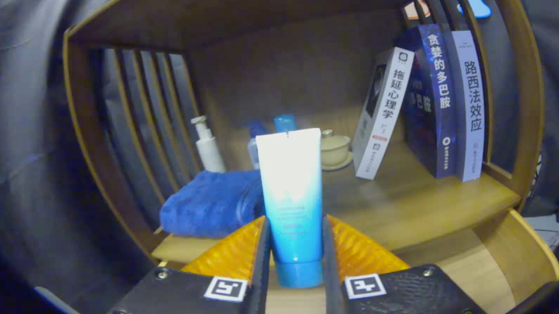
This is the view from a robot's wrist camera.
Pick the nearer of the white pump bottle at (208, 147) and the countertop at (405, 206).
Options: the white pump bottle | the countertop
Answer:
the countertop
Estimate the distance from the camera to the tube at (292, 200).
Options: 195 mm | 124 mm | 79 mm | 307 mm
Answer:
124 mm
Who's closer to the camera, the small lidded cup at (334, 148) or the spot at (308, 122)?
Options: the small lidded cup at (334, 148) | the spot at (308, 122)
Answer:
the small lidded cup at (334, 148)
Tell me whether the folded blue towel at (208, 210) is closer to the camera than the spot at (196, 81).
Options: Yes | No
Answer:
Yes
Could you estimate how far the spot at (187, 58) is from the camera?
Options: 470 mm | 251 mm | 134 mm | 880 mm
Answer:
470 mm
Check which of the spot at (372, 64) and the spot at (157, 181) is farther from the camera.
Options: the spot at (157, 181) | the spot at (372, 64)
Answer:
the spot at (372, 64)
